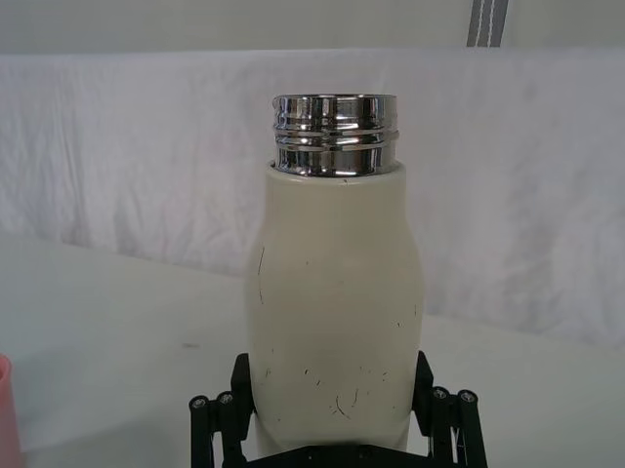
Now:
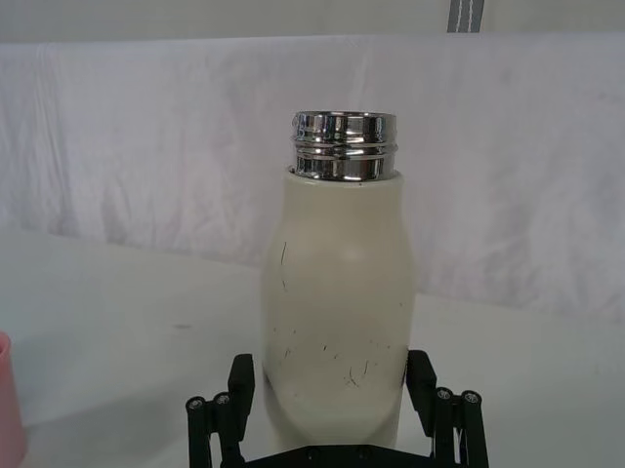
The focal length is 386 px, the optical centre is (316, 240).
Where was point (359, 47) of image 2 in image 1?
[376, 61]
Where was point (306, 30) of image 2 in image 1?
[322, 42]
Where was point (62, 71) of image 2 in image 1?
[80, 82]
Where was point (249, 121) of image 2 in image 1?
[262, 134]
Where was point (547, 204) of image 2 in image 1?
[571, 225]
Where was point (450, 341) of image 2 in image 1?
[466, 370]
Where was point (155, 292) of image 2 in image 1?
[163, 308]
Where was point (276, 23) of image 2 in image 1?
[293, 35]
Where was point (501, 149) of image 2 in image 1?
[522, 167]
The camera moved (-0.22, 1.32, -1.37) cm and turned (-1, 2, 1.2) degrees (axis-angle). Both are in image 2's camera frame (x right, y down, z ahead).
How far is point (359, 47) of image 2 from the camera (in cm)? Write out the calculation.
Match in image 1: (376, 61)
Lens distortion: small
With the camera's turn undone = (376, 61) rotated by (1, -2, -1.2) degrees = (359, 53)
Disparity in y = 53 − 47 = 6 px, too small to triangulate
Estimated depth ≈ 47.7 cm
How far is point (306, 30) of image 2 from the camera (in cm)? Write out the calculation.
Match in image 1: (322, 42)
Lens distortion: small
With the camera's turn undone = (322, 42) rotated by (1, -2, -1.2) degrees = (304, 33)
Disparity in y = 33 − 30 = 3 px, too small to triangulate
Estimated depth ≈ 71.6 cm
